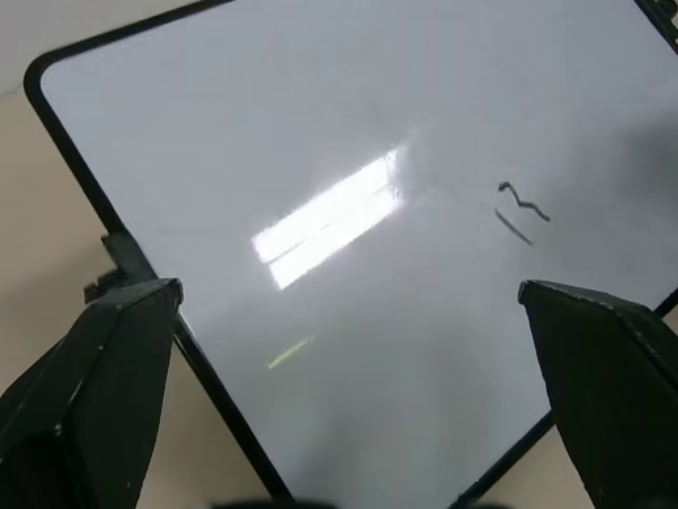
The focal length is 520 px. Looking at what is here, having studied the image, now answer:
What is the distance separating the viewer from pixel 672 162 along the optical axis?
24.7 centimetres

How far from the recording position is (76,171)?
0.508 ft

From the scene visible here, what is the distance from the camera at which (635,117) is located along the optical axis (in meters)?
0.248

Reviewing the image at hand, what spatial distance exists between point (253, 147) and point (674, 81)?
22.2 centimetres

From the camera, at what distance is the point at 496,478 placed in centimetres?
16.8

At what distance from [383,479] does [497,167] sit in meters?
0.126

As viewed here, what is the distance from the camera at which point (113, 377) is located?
0.070 meters

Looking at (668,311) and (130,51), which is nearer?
(130,51)

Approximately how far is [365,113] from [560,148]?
9.0 cm

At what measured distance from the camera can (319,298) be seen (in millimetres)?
170

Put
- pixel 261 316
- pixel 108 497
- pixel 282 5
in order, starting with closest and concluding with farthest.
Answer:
pixel 108 497
pixel 261 316
pixel 282 5

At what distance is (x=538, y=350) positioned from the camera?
0.339ft

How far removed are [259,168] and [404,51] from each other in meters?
0.084

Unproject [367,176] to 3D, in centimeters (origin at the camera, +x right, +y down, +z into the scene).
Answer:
(1.0, -2.8, 18.9)

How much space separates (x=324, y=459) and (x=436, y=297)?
0.219 ft

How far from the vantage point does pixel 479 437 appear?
0.562 ft

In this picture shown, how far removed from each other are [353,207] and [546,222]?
82 mm

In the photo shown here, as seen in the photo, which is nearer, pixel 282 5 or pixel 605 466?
pixel 605 466

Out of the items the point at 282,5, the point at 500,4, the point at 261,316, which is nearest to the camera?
the point at 261,316

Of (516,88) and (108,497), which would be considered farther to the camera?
(516,88)

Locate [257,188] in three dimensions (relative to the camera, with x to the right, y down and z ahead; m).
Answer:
(-0.028, -0.022, 0.174)

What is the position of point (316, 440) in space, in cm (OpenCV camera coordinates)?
(-0.7, 5.6, 15.6)

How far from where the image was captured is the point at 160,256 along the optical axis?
157 mm
